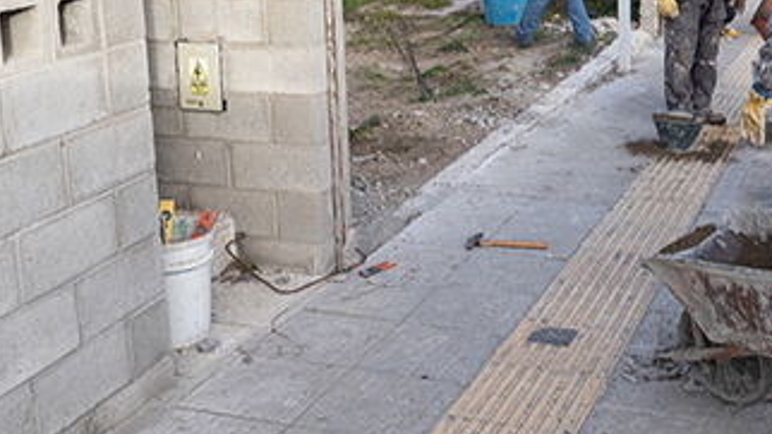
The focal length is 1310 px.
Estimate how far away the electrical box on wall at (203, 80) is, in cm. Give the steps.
Edge pixels: (199, 41), (203, 112)
True size ≈ 34.4 cm
Size in pixels = √((203 - 199)² + (112 - 41)²) = 71 px
Distance = focal length × true size / size in pixels = 1310 × 34.4 / 71 = 634.7 cm
